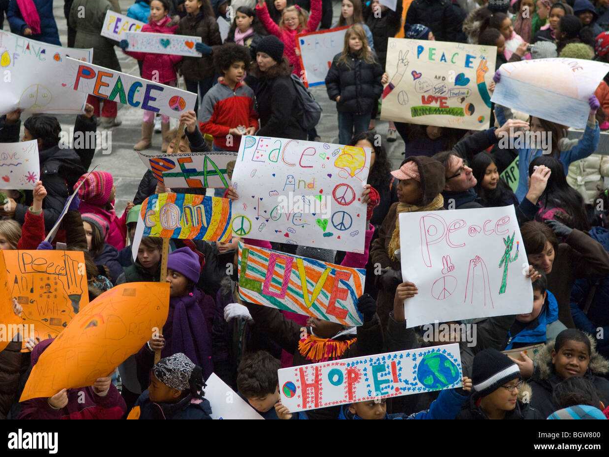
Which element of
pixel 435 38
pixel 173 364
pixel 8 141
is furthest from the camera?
pixel 435 38

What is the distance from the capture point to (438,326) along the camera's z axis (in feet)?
13.9

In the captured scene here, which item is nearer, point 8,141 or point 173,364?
point 173,364

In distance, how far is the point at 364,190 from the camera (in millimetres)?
4527

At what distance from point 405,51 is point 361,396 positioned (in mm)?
4441

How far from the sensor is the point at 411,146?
7031 mm

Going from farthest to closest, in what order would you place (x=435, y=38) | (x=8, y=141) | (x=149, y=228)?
(x=435, y=38) → (x=8, y=141) → (x=149, y=228)

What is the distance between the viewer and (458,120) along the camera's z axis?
6965 mm

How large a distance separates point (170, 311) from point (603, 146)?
3.93 meters

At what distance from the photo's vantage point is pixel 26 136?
236 inches

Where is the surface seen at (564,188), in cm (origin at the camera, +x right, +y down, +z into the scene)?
(180, -28, 523)

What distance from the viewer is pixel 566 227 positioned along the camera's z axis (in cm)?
474

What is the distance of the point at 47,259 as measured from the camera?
4406mm

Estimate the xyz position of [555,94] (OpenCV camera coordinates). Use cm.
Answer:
(186, -99, 557)

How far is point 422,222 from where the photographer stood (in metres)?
4.05

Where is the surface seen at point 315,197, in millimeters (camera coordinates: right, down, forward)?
(66, -186, 4574)

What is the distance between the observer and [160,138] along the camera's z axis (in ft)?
30.7

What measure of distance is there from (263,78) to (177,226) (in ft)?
9.51

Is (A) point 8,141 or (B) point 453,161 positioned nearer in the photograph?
(B) point 453,161

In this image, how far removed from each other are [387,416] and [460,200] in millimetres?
1707

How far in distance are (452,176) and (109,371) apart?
8.10 feet

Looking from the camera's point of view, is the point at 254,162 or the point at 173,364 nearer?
the point at 173,364

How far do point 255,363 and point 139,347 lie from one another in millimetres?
601
